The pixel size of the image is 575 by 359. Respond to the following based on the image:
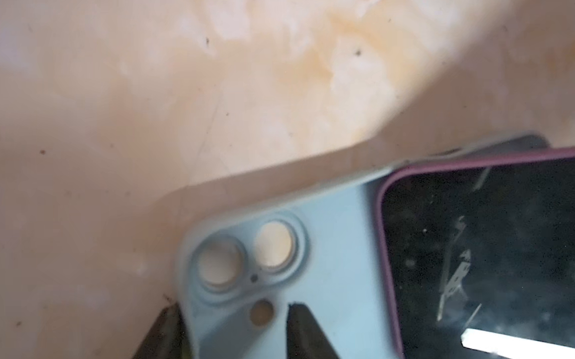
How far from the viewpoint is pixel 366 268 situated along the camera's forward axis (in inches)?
4.73

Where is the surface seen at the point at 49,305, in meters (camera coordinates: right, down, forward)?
(-0.064, 0.032, 0.086)

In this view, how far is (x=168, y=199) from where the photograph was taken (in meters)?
0.097

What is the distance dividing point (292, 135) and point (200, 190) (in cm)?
3.5

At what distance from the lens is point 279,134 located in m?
0.110

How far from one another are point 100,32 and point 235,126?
0.047 m

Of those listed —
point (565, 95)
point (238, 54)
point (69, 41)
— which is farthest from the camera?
point (565, 95)

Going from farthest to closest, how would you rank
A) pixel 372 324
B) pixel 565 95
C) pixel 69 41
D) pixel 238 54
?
1. pixel 565 95
2. pixel 372 324
3. pixel 238 54
4. pixel 69 41

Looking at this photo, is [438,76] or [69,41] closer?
[69,41]

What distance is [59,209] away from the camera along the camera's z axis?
0.084m

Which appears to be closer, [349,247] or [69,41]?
[69,41]

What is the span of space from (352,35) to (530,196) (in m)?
0.067

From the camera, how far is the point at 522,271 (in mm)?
100

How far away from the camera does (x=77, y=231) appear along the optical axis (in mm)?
87

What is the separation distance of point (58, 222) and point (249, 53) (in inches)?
2.85

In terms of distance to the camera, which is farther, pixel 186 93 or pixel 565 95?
pixel 565 95

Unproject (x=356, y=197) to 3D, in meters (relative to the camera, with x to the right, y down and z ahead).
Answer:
(0.022, 0.005, 0.118)

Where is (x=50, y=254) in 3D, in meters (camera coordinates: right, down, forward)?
(-0.064, 0.019, 0.085)

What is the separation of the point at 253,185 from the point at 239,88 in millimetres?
29

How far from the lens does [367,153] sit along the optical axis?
12.4 cm

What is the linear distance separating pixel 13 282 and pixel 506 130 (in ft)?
0.588

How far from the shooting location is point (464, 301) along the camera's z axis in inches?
4.23

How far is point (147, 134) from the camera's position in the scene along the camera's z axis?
0.092 m
